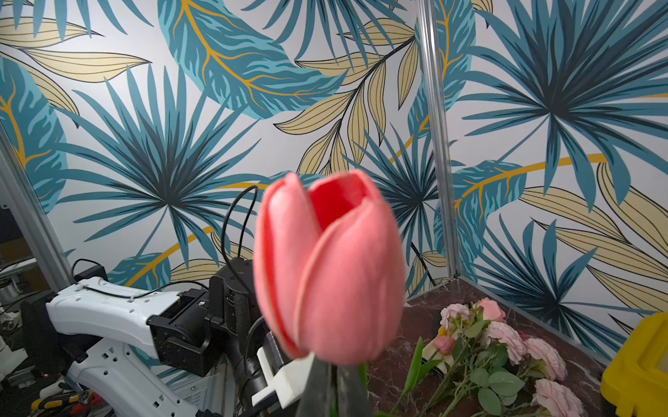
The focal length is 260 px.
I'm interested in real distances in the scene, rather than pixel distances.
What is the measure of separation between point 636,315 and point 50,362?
95.4 centimetres

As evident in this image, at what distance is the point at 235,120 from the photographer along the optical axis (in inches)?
25.00

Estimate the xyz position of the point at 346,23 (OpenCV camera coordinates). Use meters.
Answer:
(0.033, -0.440, 0.673)

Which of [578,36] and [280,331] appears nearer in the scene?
[280,331]

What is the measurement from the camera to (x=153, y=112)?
1.917ft

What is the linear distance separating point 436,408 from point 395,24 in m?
0.85

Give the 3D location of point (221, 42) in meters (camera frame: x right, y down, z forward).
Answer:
(-0.254, -0.350, 0.597)

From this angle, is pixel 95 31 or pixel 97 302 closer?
pixel 97 302

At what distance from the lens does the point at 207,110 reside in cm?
61.3

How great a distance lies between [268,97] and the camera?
0.65 meters

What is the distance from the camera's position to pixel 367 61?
2.322 feet

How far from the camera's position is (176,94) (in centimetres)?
59.0

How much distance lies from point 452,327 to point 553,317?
0.25 metres

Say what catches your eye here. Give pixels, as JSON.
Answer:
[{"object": "pink tulip", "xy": [328, 272]}]

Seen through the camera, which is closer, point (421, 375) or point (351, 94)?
point (421, 375)

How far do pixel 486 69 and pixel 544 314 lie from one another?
573 millimetres

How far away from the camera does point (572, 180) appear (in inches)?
20.65

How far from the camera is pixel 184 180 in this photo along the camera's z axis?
62.8cm
